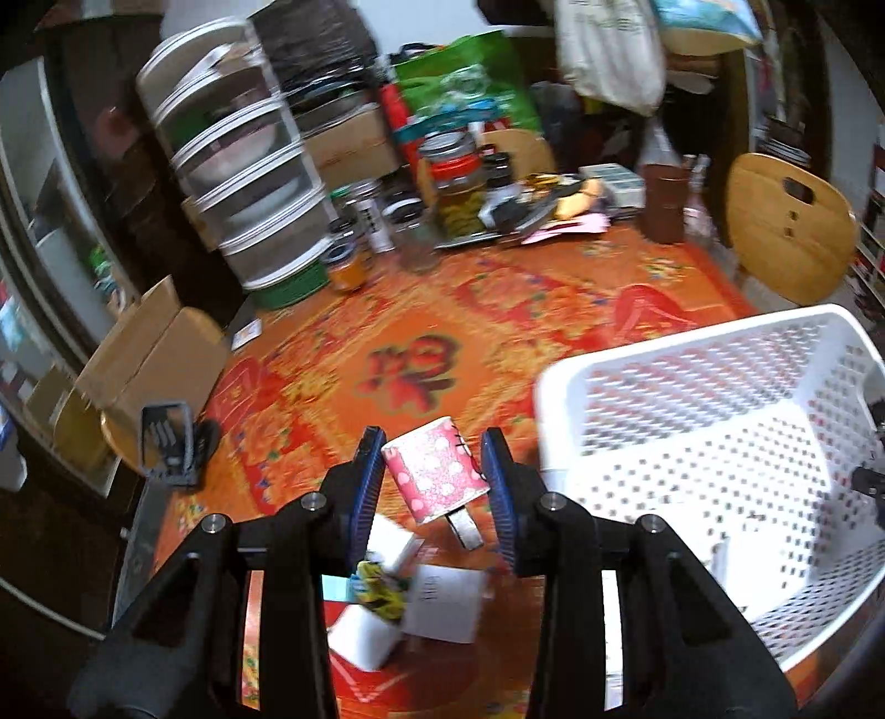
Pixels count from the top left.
Question: Should someone behind the camera, looking the same way, grab the black phone stand at (166,443) with their right or left hand if they want to reach across their body?
Answer: right

Question: Would panning the wrist camera slightly right bring the black phone stand at (166,443) nearer the image centre?
Answer: no

